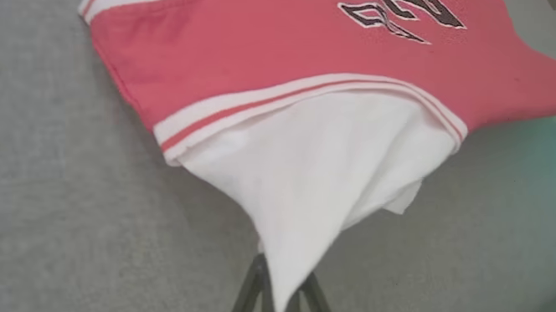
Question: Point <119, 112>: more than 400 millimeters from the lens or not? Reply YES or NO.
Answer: NO

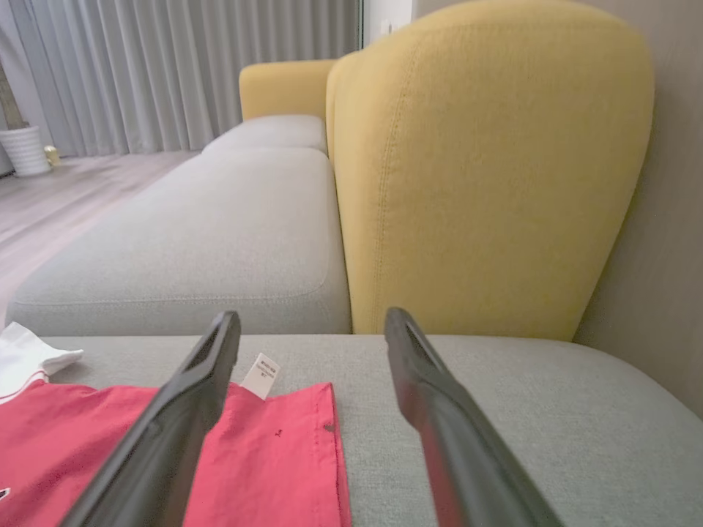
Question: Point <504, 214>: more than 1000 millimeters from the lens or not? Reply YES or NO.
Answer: NO

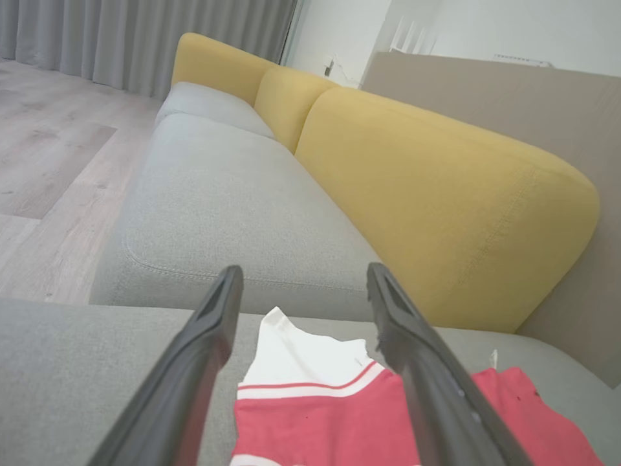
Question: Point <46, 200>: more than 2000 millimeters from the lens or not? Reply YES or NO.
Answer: NO

